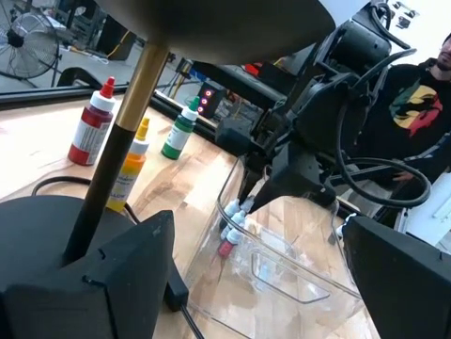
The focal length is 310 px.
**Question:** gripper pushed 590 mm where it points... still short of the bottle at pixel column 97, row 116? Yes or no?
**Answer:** no

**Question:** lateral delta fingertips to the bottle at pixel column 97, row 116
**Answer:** The arm's lateral step to align the jaws with the bottle at pixel column 97, row 116 is 189 mm left.

